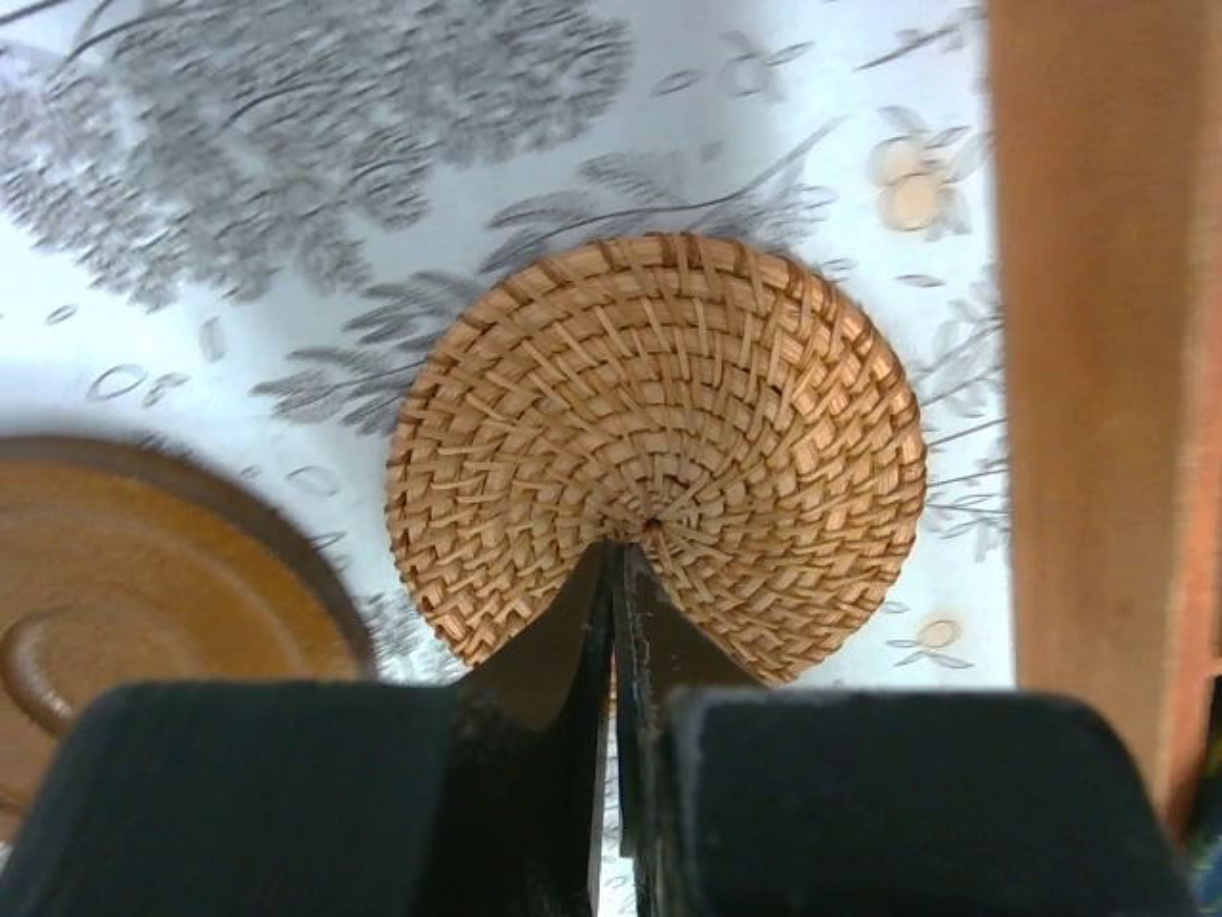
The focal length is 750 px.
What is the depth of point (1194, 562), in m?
0.106
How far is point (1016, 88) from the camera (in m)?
0.114
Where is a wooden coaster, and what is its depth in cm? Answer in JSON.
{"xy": [680, 396], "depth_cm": 13.9}
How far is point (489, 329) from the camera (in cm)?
13.3
